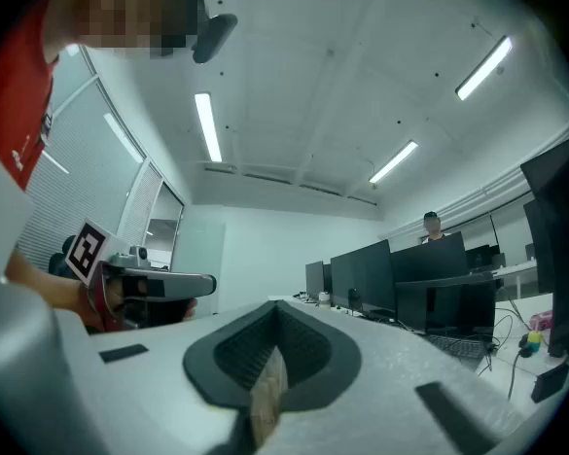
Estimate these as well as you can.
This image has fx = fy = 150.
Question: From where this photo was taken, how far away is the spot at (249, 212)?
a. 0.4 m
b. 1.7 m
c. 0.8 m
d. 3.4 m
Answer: d

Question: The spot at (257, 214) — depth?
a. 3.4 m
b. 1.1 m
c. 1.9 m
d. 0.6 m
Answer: a

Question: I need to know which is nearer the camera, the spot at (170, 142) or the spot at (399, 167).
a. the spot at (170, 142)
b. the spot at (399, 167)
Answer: a

